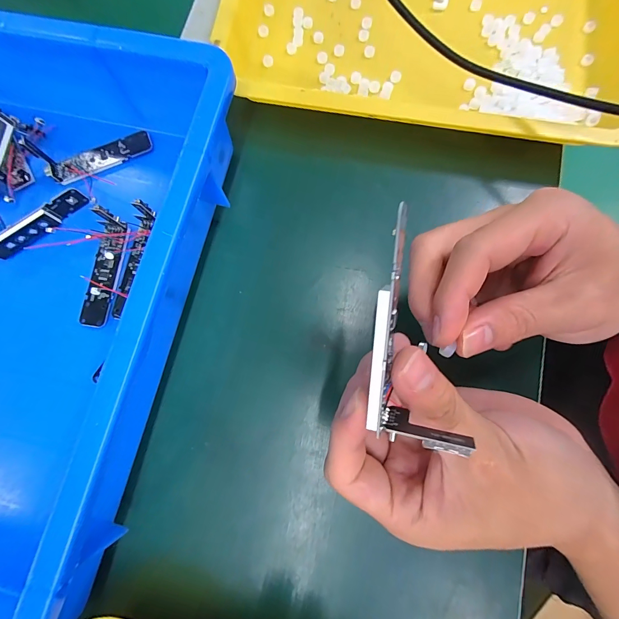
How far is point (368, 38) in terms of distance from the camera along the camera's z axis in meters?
0.280

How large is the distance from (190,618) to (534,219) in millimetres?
285

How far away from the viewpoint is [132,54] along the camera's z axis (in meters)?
0.201

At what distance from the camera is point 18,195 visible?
256mm

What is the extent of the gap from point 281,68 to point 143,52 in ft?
0.392

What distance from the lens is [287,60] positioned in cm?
27.8

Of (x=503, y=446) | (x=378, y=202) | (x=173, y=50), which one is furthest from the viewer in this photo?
(x=378, y=202)

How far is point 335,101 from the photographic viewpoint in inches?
9.39

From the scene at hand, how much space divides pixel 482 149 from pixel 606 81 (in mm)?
249

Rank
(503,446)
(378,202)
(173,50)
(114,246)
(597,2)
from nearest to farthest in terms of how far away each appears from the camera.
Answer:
(503,446) < (173,50) < (114,246) < (378,202) < (597,2)

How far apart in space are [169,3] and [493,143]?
493 millimetres

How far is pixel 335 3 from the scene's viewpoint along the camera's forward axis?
0.939 ft

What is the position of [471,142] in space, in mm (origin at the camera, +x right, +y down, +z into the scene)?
(121, -125, 244)

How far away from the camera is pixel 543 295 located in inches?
5.56

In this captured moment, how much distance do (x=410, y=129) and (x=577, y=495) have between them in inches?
9.42

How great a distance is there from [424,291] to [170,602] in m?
0.235

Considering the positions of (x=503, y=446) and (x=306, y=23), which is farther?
(x=306, y=23)

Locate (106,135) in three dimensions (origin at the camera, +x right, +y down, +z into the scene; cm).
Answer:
(-16.7, -14.3, 26.9)

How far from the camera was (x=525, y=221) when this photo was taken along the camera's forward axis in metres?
0.142

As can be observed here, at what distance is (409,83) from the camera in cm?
27.0

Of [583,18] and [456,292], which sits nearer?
[456,292]

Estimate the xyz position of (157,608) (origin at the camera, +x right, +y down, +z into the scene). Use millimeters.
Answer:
(-91, 179, 196)

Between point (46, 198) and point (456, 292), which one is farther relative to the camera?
point (46, 198)
